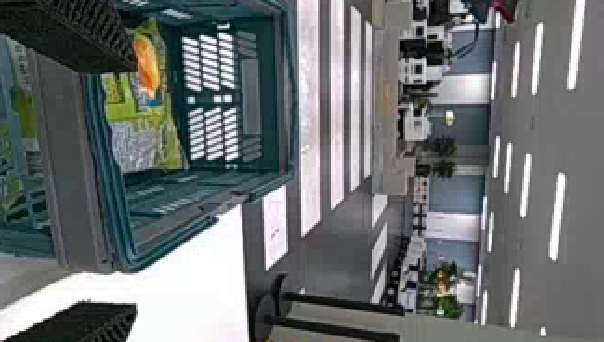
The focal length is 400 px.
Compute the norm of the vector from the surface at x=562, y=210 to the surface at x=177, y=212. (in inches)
254.9in.

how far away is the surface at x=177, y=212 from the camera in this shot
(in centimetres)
31.4cm.

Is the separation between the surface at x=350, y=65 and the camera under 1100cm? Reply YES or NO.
YES.

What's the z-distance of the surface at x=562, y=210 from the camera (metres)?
5.624m.

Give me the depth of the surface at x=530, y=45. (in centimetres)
823.8cm.

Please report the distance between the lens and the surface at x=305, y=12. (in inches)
128.1in.

